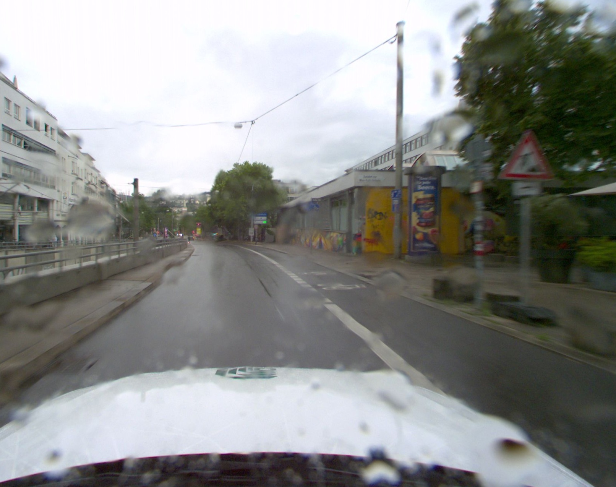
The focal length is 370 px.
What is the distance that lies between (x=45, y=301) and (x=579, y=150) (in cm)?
1857

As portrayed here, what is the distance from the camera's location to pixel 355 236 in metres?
21.3

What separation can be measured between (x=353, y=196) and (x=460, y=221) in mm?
5761

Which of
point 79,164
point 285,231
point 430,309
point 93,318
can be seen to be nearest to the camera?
point 93,318

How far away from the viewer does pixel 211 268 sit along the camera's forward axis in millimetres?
15358

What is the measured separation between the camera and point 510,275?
13.2 meters

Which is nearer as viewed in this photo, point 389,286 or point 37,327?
point 37,327

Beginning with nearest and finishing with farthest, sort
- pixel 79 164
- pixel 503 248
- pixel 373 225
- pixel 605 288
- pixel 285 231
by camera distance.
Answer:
1. pixel 605 288
2. pixel 373 225
3. pixel 503 248
4. pixel 285 231
5. pixel 79 164

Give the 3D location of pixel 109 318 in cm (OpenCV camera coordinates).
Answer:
(-345, 130, 598)

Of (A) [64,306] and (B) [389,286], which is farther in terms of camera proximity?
(B) [389,286]

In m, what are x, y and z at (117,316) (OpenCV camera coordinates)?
(-3.52, 1.34, 6.41)

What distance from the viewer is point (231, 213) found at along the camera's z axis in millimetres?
55141

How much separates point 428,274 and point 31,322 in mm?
11500

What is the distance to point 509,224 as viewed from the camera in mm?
22569

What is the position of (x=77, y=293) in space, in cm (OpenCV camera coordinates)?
(-539, 118, 791)

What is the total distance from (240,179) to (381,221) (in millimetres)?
39484

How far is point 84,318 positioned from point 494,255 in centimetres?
1785

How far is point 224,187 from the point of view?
197ft

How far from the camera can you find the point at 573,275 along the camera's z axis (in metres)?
13.8

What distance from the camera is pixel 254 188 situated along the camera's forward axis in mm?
58690

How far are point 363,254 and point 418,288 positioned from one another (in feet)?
37.7

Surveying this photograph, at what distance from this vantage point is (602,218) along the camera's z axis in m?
23.4

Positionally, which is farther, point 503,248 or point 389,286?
point 503,248
